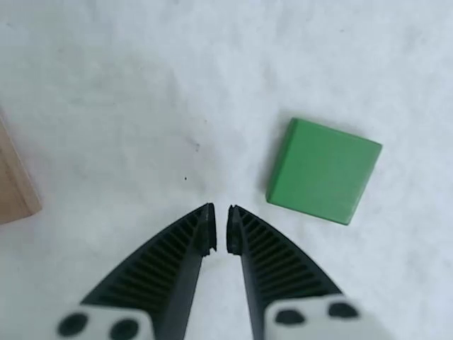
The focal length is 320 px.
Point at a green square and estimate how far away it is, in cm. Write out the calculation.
Position in the image: (323, 171)
Edge pixels: (276, 158), (365, 185)
Apparent span = sqrt((365 - 276)^2 + (185 - 158)^2) = 93 px
Actual span: about 3.7 cm
Distance from the camera = focal length * actual span / apparent span = 320 * 3.7 / 93 = 12.7 cm
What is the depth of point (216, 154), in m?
0.133
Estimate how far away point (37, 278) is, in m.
0.149
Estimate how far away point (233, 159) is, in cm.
13.4
